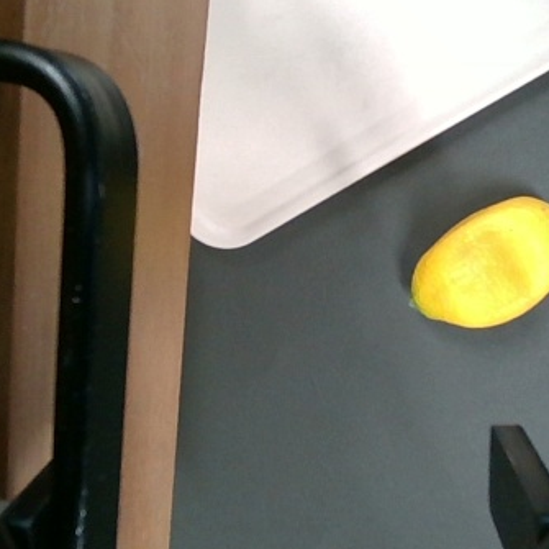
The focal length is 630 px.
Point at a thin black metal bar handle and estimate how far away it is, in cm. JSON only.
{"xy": [90, 108], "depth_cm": 10.2}
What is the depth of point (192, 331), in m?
0.40
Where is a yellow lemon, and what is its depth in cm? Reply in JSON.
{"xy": [502, 259], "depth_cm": 30.2}
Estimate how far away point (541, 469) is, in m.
0.12
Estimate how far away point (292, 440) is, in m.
0.39
